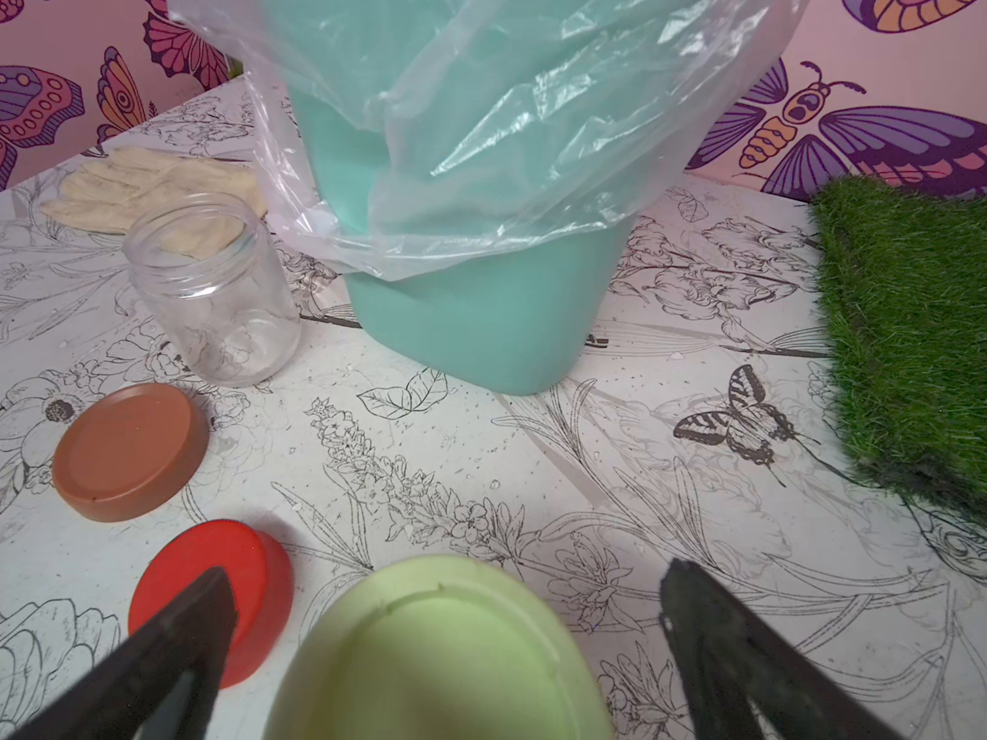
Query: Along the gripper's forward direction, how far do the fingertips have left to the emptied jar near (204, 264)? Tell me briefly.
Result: 17.7 cm forward.
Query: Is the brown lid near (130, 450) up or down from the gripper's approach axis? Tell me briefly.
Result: The gripper should go down.
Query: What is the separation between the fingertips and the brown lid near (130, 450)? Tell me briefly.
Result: 26.6 cm, roughly.
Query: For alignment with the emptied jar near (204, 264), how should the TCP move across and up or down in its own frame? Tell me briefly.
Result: Translate 14.0 cm to the left and 1.2 cm up.
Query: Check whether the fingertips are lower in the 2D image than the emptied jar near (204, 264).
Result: Yes.
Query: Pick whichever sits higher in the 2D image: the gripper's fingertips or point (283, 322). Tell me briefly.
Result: Point (283, 322) is higher in the 2D image.
